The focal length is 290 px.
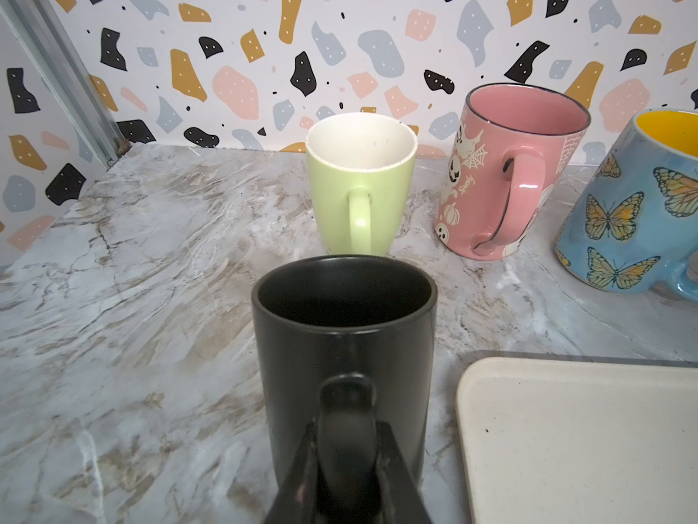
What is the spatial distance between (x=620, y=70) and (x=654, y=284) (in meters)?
0.267

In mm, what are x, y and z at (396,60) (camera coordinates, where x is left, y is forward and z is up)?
(-57, 365, 227)

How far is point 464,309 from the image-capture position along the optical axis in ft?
0.805

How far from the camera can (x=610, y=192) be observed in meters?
0.223

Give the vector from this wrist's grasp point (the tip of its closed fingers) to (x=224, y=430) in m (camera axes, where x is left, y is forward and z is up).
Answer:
(0.081, 0.094, -0.046)

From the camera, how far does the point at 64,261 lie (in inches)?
11.04

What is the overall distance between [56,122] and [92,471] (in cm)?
40.9

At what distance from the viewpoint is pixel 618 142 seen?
8.76 inches

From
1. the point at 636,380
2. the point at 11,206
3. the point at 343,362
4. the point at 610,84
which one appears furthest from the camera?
the point at 610,84

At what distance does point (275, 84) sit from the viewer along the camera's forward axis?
390 millimetres

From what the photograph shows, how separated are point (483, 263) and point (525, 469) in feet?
0.526

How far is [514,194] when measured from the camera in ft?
0.598

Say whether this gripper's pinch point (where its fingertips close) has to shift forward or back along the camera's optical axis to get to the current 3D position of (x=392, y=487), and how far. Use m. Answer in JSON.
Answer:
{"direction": "back", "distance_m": 0.031}

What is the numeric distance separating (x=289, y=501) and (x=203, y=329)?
0.203 metres

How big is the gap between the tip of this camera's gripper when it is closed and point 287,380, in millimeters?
29

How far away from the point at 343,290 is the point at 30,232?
1.405 ft

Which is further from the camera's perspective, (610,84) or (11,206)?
(610,84)

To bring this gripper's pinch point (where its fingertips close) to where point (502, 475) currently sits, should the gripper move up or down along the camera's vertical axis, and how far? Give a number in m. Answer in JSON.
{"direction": "down", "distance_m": 0.062}

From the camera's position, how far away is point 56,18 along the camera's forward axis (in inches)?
13.93

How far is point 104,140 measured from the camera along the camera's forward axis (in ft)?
1.383

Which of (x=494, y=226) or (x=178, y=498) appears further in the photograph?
(x=494, y=226)

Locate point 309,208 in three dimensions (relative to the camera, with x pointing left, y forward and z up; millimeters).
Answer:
(44, 333, 54)

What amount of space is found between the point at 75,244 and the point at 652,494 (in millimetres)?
487

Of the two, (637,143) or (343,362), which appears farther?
(637,143)

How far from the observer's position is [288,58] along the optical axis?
14.55 inches

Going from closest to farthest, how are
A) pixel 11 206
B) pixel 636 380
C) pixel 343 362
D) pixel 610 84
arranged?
pixel 343 362 < pixel 636 380 < pixel 11 206 < pixel 610 84

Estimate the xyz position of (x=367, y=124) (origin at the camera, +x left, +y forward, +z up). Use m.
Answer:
(-0.015, 0.246, 0.104)
